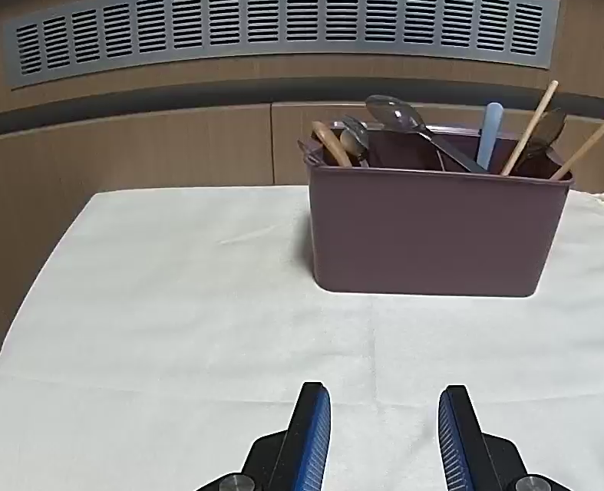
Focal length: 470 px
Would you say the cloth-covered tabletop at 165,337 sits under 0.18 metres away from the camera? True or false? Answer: False
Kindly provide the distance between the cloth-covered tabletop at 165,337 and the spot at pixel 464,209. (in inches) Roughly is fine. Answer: 9
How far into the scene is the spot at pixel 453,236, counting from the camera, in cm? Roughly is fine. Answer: 32
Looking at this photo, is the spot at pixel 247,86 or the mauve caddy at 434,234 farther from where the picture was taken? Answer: spot at pixel 247,86
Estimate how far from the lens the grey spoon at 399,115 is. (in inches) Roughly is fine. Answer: 14
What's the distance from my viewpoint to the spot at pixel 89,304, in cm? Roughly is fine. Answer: 36
